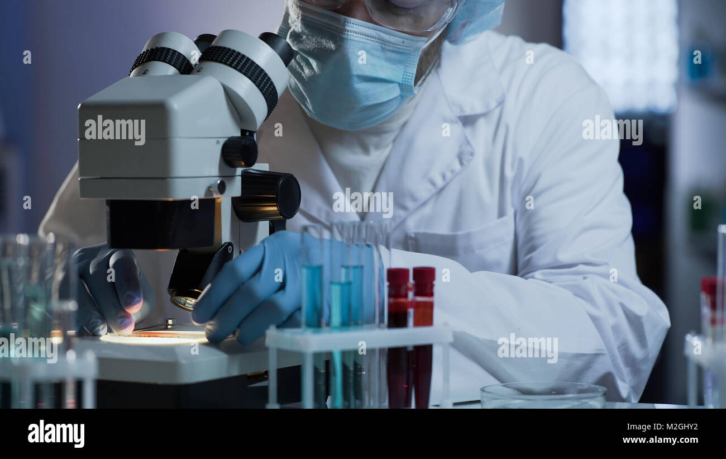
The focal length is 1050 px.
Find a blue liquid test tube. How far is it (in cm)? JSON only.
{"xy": [314, 303], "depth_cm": 74.9}
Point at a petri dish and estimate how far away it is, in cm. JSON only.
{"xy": [542, 396], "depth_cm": 76.7}
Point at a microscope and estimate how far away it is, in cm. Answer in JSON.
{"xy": [189, 152], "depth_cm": 76.0}
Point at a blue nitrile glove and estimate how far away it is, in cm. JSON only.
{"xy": [258, 289], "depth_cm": 80.7}
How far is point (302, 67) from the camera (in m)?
1.07
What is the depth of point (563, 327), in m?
1.00
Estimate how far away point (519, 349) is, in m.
0.94
